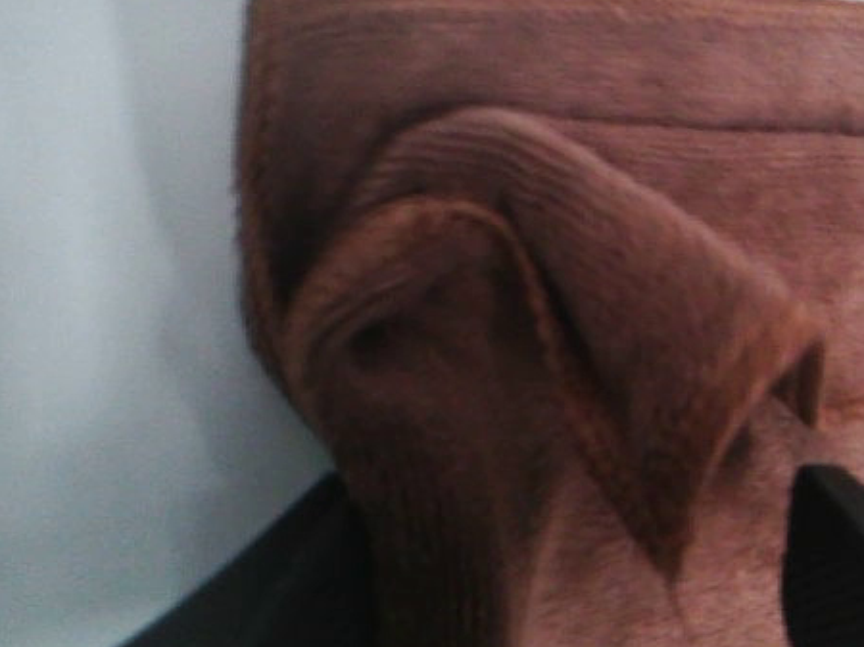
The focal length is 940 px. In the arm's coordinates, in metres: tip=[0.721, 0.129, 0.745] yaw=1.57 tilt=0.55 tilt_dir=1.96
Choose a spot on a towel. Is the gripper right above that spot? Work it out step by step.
Towel: at (600, 335)
Going straight down, the gripper lands at: (550, 521)
Offset right in the image ≈ 0.001 m
Offset up in the image ≈ 0.027 m
Image right, in the arm's axes = (cos(yaw), sin(yaw)) = (cos(1.57), sin(1.57)) = (0.001, 1.000)
Image up, in the arm's axes = (-sin(yaw), cos(yaw)) = (-1.000, 0.001)
Move = offset right × image right + offset up × image up = 0.001 × (0.001, 1.000) + 0.027 × (-1.000, 0.001) = (-0.027, 0.001) m
Target = tip + move = (0.721, 0.129) + (-0.027, 0.001) = (0.694, 0.130) m
Distance to move = √((-0.027)² + 0.001²) = 0.027 m
Lined up (within 0.02 m)? 0.027 ≥ 0.02, so no
